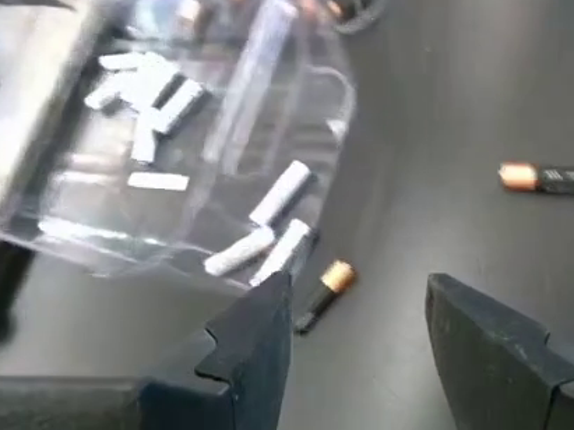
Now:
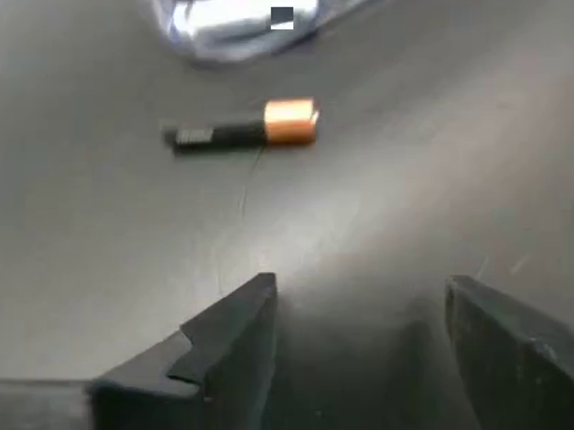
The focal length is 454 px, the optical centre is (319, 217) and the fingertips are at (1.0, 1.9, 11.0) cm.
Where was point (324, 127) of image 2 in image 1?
[357, 266]
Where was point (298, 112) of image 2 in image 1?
[338, 269]
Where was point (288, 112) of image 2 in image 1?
[334, 273]
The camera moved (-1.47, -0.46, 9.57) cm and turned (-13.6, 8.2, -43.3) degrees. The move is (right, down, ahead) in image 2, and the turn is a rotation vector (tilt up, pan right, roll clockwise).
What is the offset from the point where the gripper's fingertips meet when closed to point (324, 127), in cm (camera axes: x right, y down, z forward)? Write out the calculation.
Match in image 1: (357, 266)
Lens distortion: small
With the camera's turn undone = (357, 266) rotated by (13.6, -8.2, 43.3) degrees = (293, 157)
Parallax in x = 293 − 324 = -31 px
Pixels from centre = 293 − 319 = -26 px
Depth = (focal length × move right − pixels from centre × move ahead) / parallax = (454 × (-1.47) − (-26) × 9.57) / (-31) = (-667.38 − (-248.82)) / (-31) = -418.56 / (-31) = 13.5 cm
Right of the camera = (x − centre x) × depth / focal length = (324 − 319) × 13.5 / 454 = 0.1 cm
Down from the camera = (y − centre y) × depth / focal length = (127 − 217) × 13.5 / 454 = -2.7 cm
From the fingertips = (right, down, depth) − fingertips = (0.1, -2.7, 13.5) − (1.0, 1.9, 11.0) = (-0.9, -4.6, 2.5) cm
Between the fingers? no
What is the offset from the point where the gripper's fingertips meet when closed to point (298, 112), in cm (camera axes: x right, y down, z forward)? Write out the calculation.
Match in image 1: (338, 269)
Lens distortion: small
With the camera's turn undone = (338, 269) rotated by (13.6, -8.2, 43.3) degrees = (277, 146)
Parallax in y = 146 − 112 = 34 px
Pixels from centre = 146 − 217 = -71 px
Depth = (focal length × move down − pixels from centre × move ahead) / parallax = (454 × (-0.46) − (-71) × 9.57) / 34 = (-208.84 − (-679.47)) / 34 = 470.63 / 34 = 13.8 cm
Right of the camera = (x − centre x) × depth / focal length = (298 − 319) × 13.8 / 454 = -0.6 cm
Down from the camera = (y − centre y) × depth / focal length = (112 − 217) × 13.8 / 454 = -3.2 cm
From the fingertips = (right, down, depth) − fingertips = (-0.6, -3.2, 13.8) − (1.0, 1.9, 11.0) = (-1.6, -5.1, 2.8) cm
Between the fingers? no
